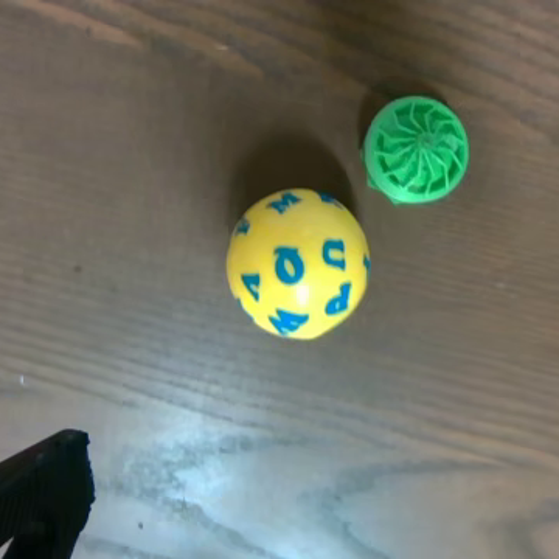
From the yellow ball near (298, 250) to the round green ribbed toy near (416, 145): what is the 3D move in camera-relative left/right, up/down and forward/back? I need it in cm. A rough figure will do. Use signs: + is right and up and forward. Format: JSON
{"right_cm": 5, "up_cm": 5, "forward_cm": 4}

Is the yellow ball too broad to fit between fingers with a 10 centimetres opening? Format: JSON
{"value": false}

Does the round green ribbed toy measure over 12 centimetres across? Format: JSON
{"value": false}

